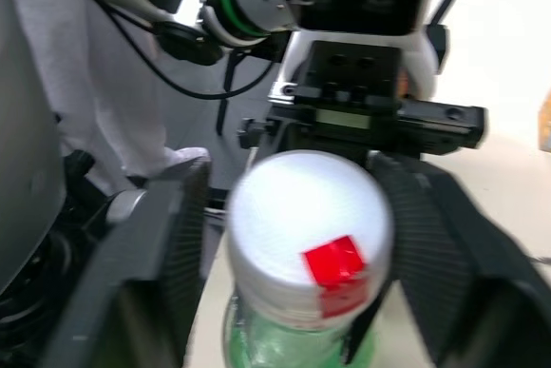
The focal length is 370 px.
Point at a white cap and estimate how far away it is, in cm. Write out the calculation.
Pixel: (311, 223)
Edge pixels: (310, 151), (310, 328)
Size in pixels = 328 - 151 = 177 px
Physical size ≈ 4.1 cm
Distance from the camera = focal length * physical size / size in pixels = 370 * 4.1 / 177 = 8.6 cm
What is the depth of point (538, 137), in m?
0.328
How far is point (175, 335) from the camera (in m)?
0.073
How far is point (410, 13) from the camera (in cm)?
10.8
